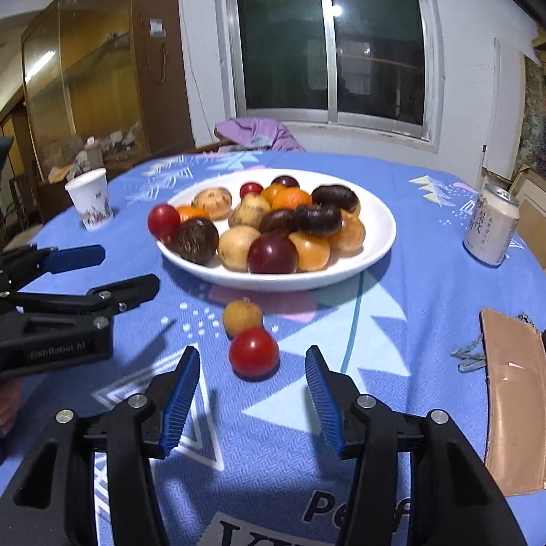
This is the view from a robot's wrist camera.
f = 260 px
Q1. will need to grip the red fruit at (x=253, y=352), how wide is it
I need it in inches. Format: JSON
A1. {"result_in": 1.2}

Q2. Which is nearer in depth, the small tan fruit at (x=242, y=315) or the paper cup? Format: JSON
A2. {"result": "small tan fruit"}

